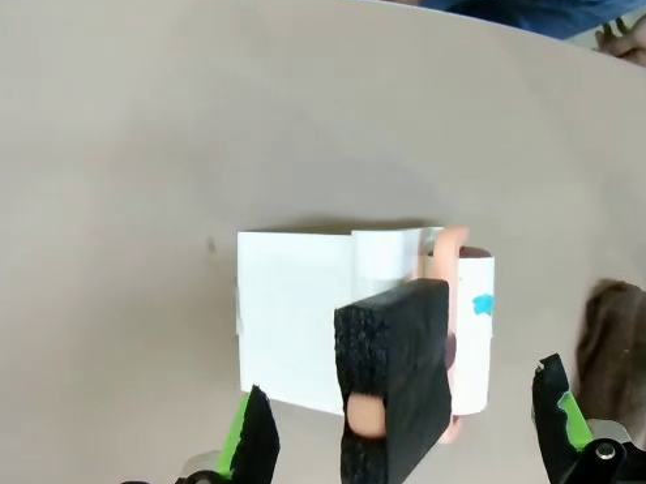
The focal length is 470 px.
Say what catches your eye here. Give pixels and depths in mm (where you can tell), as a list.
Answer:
- cloth [619, 342]: 371 mm
- lint roller [394, 382]
- tabletop [94, 146]: 264 mm

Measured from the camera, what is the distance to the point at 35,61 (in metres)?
0.248

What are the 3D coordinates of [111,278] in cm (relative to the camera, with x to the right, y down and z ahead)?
(-13.0, 2.3, 27.2)

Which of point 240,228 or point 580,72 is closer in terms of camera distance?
point 240,228

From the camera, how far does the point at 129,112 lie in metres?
0.268

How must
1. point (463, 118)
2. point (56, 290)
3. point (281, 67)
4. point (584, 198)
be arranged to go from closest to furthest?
1. point (56, 290)
2. point (281, 67)
3. point (463, 118)
4. point (584, 198)

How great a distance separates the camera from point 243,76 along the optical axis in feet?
0.934

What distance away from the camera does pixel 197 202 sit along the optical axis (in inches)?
11.15

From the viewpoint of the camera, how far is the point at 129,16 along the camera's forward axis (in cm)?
26.2

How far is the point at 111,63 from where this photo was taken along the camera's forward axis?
0.262m

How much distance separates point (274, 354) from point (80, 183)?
0.517ft

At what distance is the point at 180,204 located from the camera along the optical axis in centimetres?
28.0

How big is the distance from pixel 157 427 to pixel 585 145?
403mm

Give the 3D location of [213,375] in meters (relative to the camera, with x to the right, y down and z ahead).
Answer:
(-0.071, 0.085, 0.291)

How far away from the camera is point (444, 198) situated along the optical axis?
327mm

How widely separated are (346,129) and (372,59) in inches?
2.14

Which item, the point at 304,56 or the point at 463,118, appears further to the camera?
the point at 463,118

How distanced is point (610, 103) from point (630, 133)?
0.130 ft
